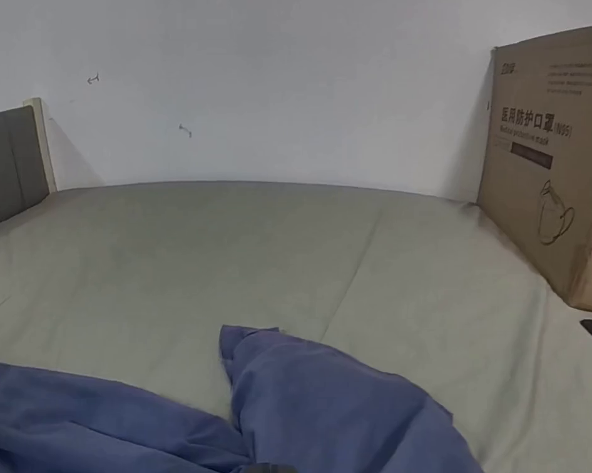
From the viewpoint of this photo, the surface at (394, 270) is 559 millimetres away.
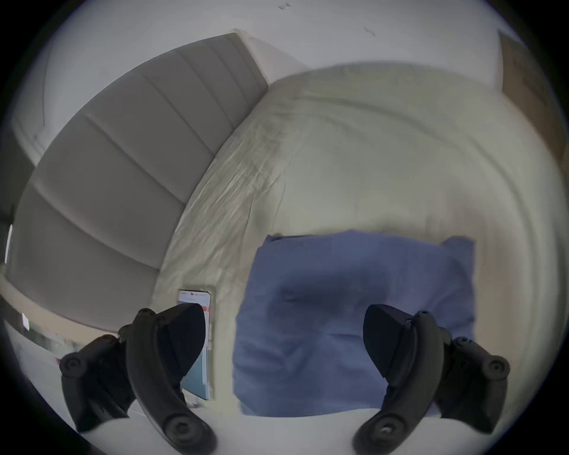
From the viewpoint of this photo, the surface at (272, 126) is 367 millimetres away.
